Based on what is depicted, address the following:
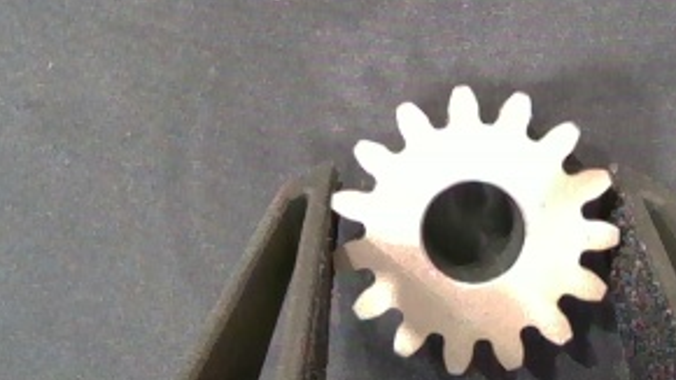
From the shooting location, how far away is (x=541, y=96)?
130 mm

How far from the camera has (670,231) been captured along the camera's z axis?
0.106 metres

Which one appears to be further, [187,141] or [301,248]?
[187,141]

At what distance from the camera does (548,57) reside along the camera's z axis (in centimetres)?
13.0

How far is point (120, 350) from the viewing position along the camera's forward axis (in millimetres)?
142

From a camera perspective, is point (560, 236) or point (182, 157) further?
point (182, 157)

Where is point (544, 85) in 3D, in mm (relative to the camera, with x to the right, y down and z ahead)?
(36, -18, 130)

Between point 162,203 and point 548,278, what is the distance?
0.072 metres

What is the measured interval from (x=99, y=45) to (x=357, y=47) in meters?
0.046

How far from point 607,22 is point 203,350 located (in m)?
0.088

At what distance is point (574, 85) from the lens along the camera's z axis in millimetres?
129

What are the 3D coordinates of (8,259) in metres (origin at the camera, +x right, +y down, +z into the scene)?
(-0.060, 0.013, 0.144)

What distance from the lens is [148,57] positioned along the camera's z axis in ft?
0.452

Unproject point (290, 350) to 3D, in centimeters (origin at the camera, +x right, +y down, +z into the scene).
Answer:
(-0.5, 1.8, 8.4)

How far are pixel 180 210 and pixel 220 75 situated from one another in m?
0.025

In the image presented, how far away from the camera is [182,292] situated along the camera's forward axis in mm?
140

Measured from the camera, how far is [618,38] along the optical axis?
12.8 centimetres

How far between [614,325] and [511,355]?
1.44 inches

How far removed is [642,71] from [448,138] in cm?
4.6

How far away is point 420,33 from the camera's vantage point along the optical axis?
132 mm

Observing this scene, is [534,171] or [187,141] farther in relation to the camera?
[187,141]
